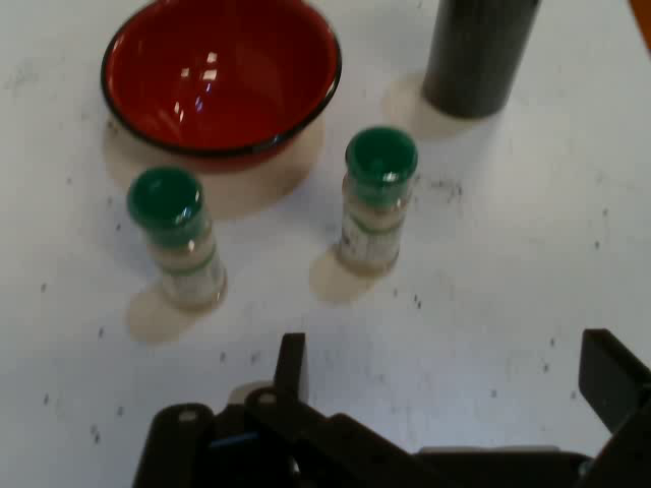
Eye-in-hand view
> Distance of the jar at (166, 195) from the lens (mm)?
The jar at (166, 195) sits about 302 mm away.
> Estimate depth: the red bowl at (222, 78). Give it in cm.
The depth is 46.2 cm.
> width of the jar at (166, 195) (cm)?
My estimate is 3.3 cm.
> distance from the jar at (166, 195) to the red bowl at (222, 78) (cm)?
My estimate is 18.9 cm.
